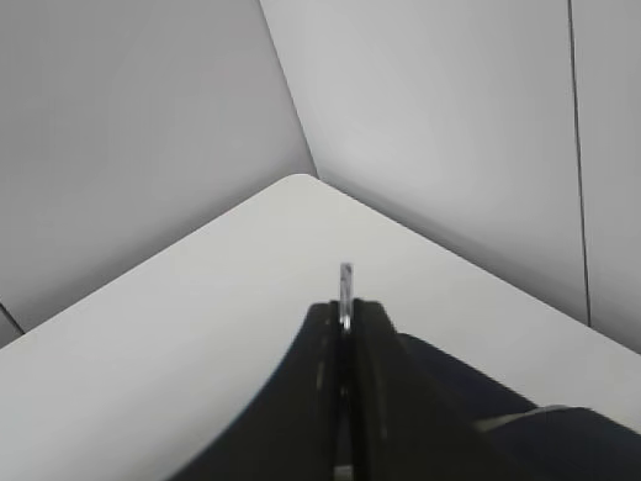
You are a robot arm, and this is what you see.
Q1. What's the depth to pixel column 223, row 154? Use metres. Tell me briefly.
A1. Looking through the camera, pixel column 223, row 154 is about 0.760m away.

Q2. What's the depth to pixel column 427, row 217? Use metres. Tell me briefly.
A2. Looking through the camera, pixel column 427, row 217 is about 0.646m away.

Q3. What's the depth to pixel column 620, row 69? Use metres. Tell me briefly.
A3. Looking through the camera, pixel column 620, row 69 is about 0.359m away.

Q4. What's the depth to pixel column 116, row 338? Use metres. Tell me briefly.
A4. Looking through the camera, pixel column 116, row 338 is about 0.630m away.

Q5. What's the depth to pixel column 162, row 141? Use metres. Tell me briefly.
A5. Looking through the camera, pixel column 162, row 141 is about 0.714m away.

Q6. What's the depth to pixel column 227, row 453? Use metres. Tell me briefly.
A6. Looking through the camera, pixel column 227, row 453 is about 0.071m away.

